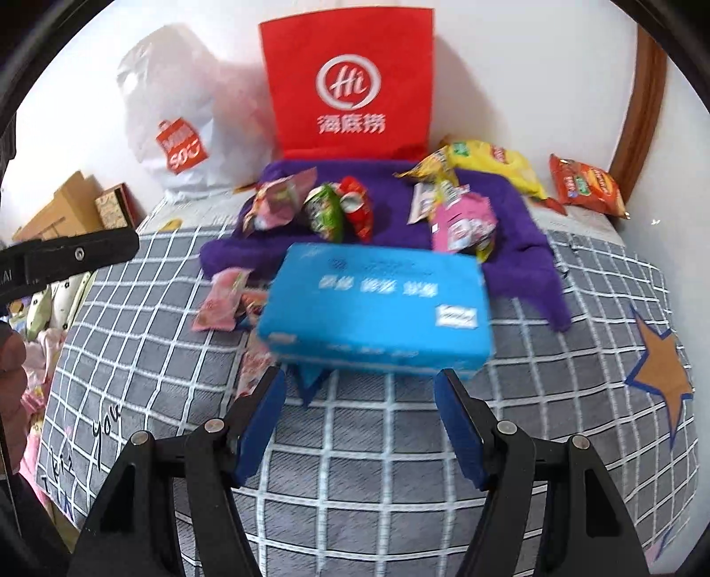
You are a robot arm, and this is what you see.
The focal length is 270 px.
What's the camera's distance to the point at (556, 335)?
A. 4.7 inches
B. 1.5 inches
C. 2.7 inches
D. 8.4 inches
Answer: D
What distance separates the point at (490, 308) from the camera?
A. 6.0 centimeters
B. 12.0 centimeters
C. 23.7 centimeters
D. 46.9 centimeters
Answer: C
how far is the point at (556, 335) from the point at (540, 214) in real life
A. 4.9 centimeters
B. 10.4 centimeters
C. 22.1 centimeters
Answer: C
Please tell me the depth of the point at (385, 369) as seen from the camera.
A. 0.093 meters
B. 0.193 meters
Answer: B
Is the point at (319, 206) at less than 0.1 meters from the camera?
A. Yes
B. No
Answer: B
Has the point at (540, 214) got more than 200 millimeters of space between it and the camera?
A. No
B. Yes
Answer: B
